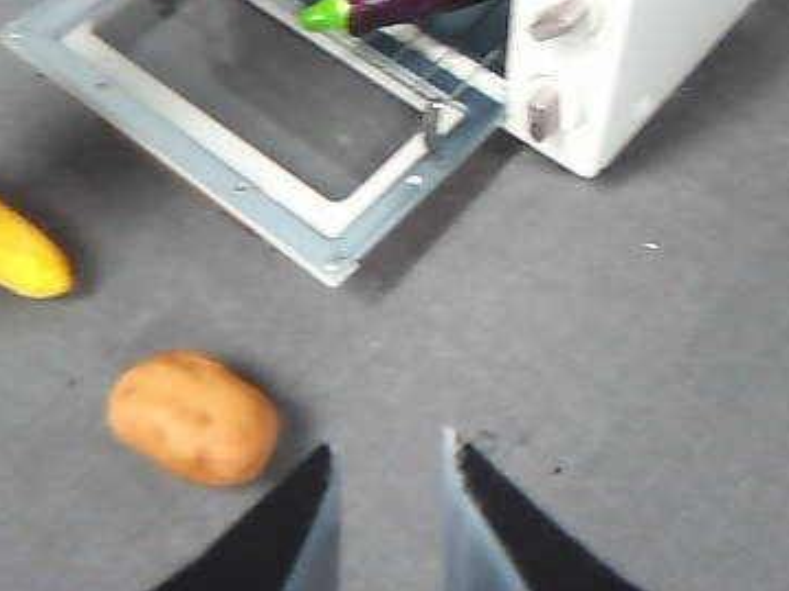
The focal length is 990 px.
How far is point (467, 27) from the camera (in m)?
0.632
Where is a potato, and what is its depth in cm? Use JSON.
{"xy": [185, 409], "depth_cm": 49.7}
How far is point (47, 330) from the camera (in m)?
0.582
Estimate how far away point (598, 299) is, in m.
0.583
